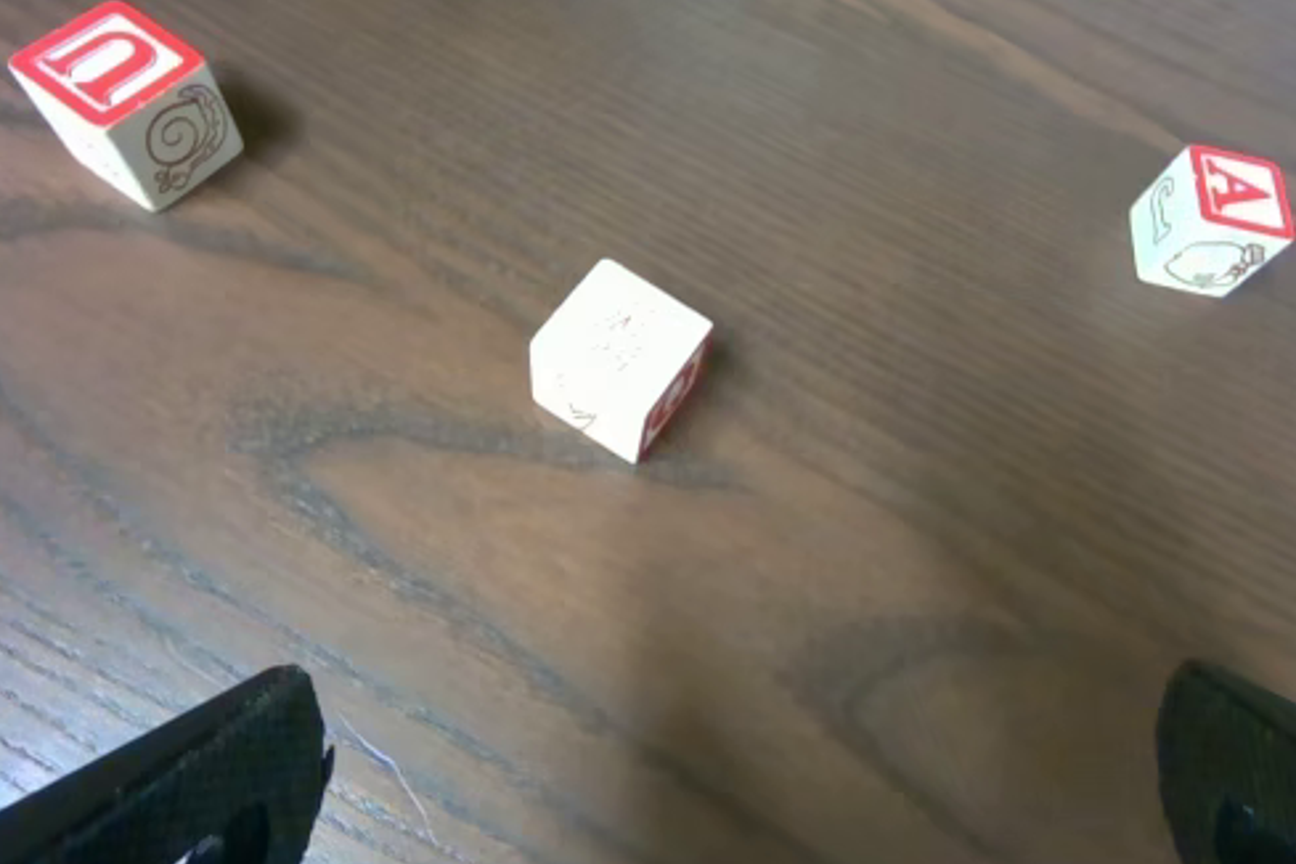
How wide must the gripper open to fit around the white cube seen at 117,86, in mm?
38 mm.
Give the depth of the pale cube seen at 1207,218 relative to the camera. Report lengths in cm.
23.9 cm.
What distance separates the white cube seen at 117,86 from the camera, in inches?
7.6 in.
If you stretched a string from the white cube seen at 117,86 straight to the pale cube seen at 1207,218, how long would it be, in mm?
277 mm.
